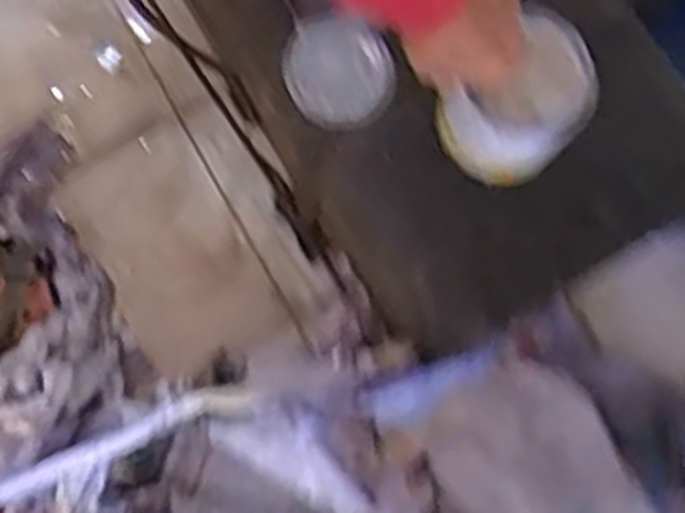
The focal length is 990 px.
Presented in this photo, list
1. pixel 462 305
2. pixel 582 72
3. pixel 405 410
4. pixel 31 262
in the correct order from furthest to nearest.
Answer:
pixel 31 262
pixel 405 410
pixel 462 305
pixel 582 72

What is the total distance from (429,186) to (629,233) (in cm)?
17.1

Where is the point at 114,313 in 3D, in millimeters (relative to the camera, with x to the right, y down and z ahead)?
(-273, 67, 1176)

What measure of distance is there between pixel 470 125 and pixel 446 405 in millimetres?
403

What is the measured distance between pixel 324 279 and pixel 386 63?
39.7cm

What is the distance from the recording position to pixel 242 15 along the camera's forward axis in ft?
2.966

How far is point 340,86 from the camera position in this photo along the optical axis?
33.26 inches

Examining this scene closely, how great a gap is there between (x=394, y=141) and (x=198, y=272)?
1.387 feet

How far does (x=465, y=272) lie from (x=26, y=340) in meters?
0.508

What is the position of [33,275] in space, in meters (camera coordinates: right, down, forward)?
(-0.359, 0.023, 1.132)

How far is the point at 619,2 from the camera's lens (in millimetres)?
865

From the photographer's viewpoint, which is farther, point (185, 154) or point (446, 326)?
point (185, 154)

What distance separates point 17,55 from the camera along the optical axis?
1244mm

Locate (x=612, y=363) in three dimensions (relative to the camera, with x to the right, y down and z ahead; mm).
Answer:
(314, 122, 1187)

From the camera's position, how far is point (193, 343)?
117.2cm

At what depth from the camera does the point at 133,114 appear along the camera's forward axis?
1.235 m

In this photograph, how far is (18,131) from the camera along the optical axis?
120.9cm

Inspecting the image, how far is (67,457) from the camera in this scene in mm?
994

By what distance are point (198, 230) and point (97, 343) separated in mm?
185

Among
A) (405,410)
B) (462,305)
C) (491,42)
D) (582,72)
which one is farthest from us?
(405,410)

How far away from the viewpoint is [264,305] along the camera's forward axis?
3.885 ft

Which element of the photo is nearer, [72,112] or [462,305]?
[462,305]

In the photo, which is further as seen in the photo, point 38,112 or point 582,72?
point 38,112
